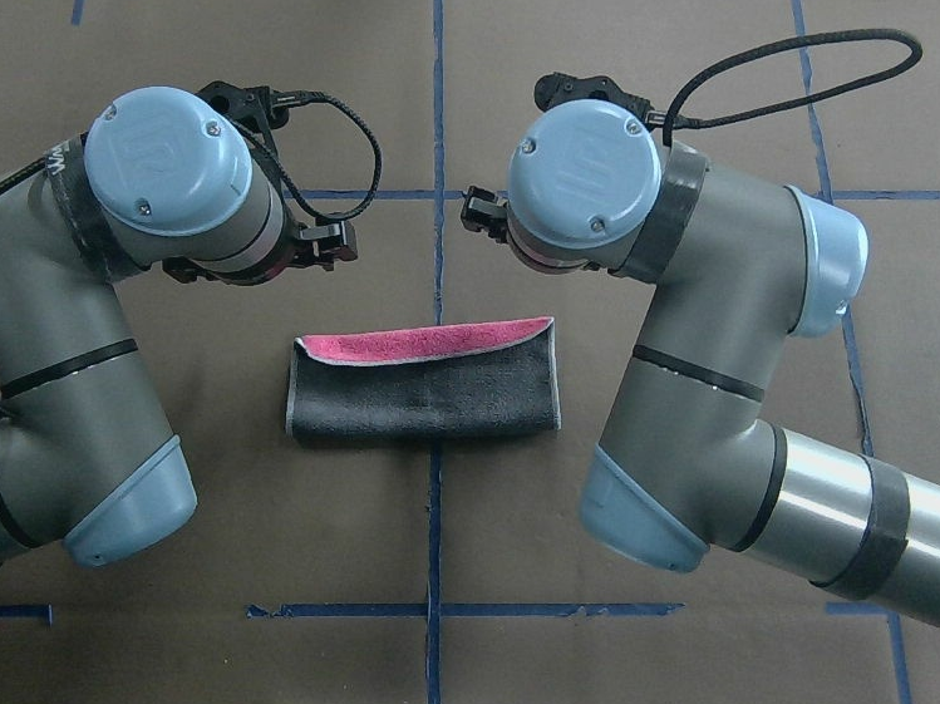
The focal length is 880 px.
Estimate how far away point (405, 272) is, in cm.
86.5
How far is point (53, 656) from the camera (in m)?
0.74
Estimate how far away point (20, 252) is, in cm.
46.3
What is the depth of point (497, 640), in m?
0.74
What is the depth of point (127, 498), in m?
0.47
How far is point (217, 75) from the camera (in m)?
0.94
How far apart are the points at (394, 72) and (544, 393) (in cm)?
38.9
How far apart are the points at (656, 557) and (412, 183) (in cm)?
52.6
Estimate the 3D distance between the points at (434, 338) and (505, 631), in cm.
26.5
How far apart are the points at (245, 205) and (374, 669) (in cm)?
43.8
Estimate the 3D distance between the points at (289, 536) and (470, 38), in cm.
55.8
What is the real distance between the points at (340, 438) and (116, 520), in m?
0.34
